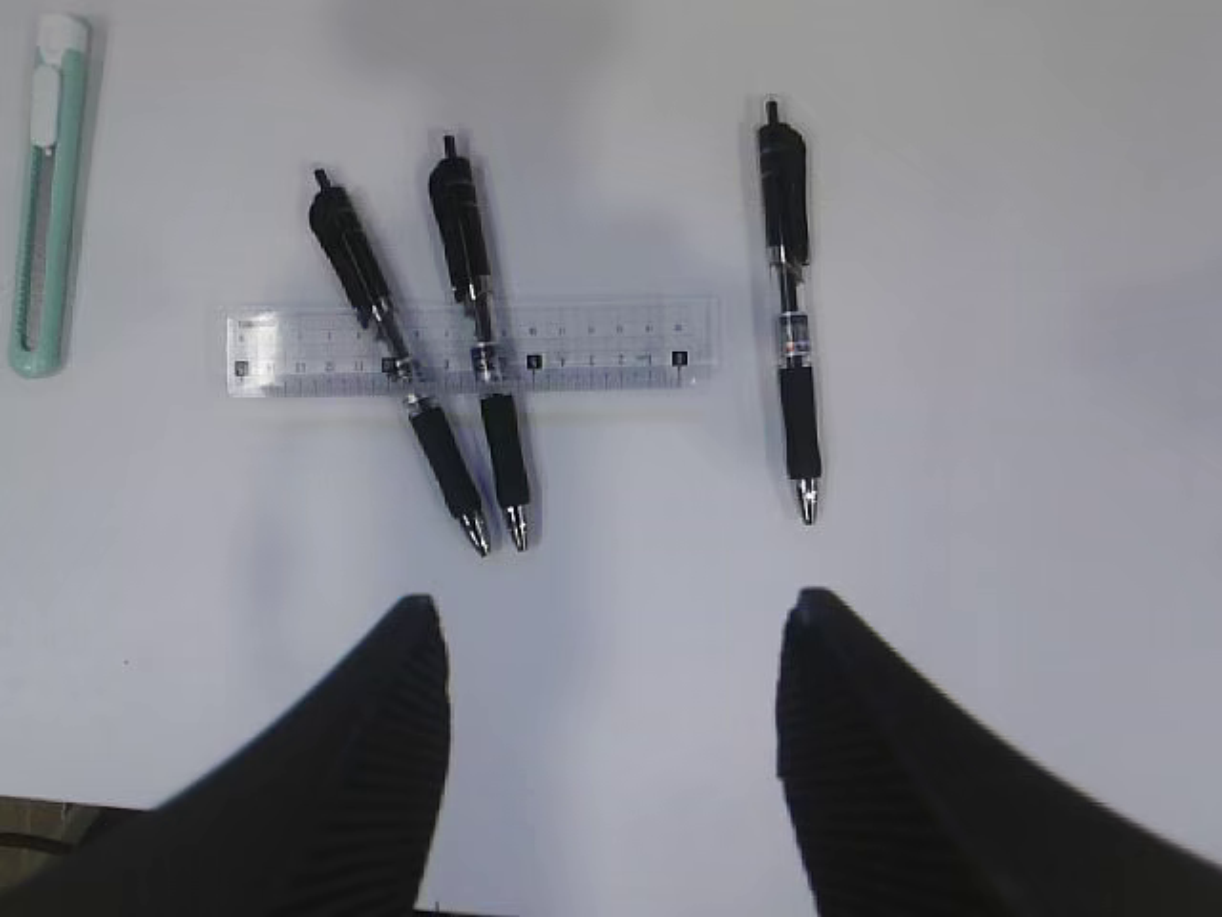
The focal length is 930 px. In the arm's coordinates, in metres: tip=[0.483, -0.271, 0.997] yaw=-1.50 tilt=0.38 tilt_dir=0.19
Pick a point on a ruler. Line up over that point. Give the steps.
Ruler: at (575, 344)
Where the gripper would land: (623, 467)
Gap right in the image ≈ -0.016 m
Gap up in the image ≈ 0.042 m
Image right, in the arm's axes = (cos(yaw), sin(yaw)) = (cos(-1.50), sin(-1.50)) = (0.071, -0.997)
Image up, in the arm's axes = (-sin(yaw), cos(yaw)) = (0.997, 0.071)
Move = gap right × image right + gap up × image up = -0.016 × (0.071, -0.997) + 0.042 × (0.997, 0.071) = (0.041, 0.019) m
Goal = tip + move = (0.483, -0.271) + (0.041, 0.019) = (0.524, -0.252) m
Distance to move = √(0.041² + 0.019²) = 0.045 m
Already lined up (within 0.02 m)? 0.045 ≥ 0.02, so no
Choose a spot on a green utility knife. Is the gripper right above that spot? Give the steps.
Green utility knife: at (58, 106)
Where the gripper would land: (623, 467)
Gap right in the image ≈ -0.197 m
Gap up in the image ≈ 0.127 m
Image right, in the arm's axes = (cos(yaw), sin(yaw)) = (cos(-1.50), sin(-1.50)) = (0.071, -0.997)
Image up, in the arm's axes = (-sin(yaw), cos(yaw)) = (0.997, 0.071)
Move = gap right × image right + gap up × image up = -0.197 × (0.071, -0.997) + 0.127 × (0.997, 0.071) = (0.113, 0.205) m
Goal = tip + move = (0.483, -0.271) + (0.113, 0.205) = (0.596, -0.066) m
Distance to move = √(0.113² + 0.205²) = 0.234 m
Lined up (within 0.02 m)? 0.234 ≥ 0.02, so no
